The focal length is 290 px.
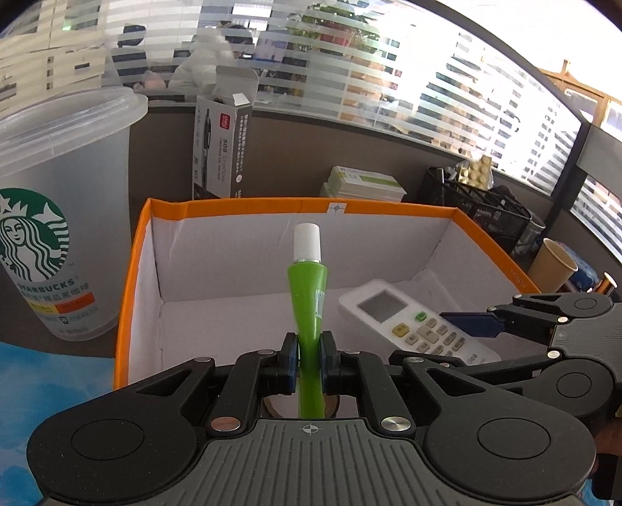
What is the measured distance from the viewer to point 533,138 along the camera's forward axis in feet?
1.264

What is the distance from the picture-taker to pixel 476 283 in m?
0.256

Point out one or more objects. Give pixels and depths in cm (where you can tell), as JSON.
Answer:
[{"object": "frosted plastic cup", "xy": [58, 218]}, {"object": "black mesh basket", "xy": [482, 206]}, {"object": "white cap", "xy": [307, 241]}, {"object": "open orange-rimmed box", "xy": [241, 204], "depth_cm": 19.4}, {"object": "green tube", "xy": [307, 296], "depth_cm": 14.0}, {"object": "tall dark carton", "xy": [222, 152], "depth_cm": 28.6}]

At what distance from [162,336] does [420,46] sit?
444 millimetres

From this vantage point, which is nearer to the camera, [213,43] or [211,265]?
[211,265]

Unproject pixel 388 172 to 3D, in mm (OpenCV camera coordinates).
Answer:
(113, -141, 401)

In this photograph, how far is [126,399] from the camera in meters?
0.060

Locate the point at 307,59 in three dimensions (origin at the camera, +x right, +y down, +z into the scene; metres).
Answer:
(-0.006, -0.254, 0.286)

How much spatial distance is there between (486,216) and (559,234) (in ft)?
1.179

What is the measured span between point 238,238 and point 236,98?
153 millimetres

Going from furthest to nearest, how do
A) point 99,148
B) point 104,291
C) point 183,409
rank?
point 104,291 > point 99,148 > point 183,409

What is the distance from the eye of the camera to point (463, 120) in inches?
14.17

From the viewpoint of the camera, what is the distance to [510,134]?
0.379 m

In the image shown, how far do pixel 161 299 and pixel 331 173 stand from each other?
27.0cm

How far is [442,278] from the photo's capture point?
0.979 ft

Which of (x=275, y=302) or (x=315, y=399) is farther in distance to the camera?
(x=275, y=302)

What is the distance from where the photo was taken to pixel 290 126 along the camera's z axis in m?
0.337

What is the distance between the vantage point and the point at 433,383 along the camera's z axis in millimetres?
74
